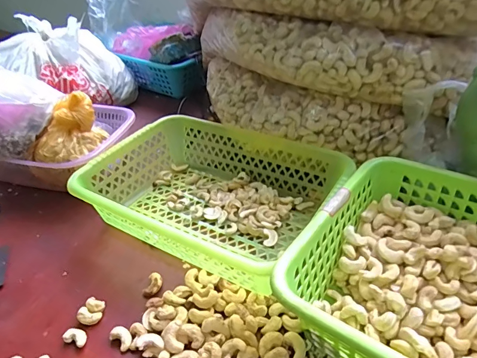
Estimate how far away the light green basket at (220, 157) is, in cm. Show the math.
Edges: (68, 190), (355, 166)
Real size ~ 39.0 cm
Apparent size = sqrt((355 - 68)**2 + (190 - 166)**2) = 288 px
Focal length ~ 380 px
Depth = focal length * real size / apparent size = 380 * 39.0 / 288 = 51.5 cm
